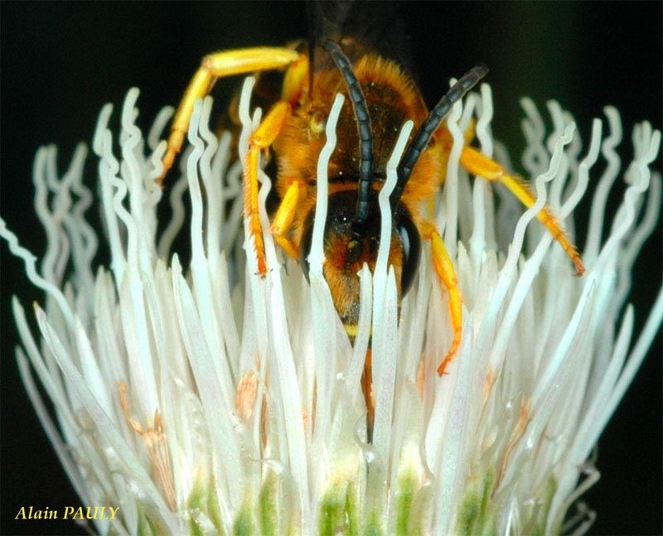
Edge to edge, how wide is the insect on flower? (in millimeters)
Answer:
Around 12 mm.
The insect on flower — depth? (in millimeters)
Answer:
Around 51 mm.
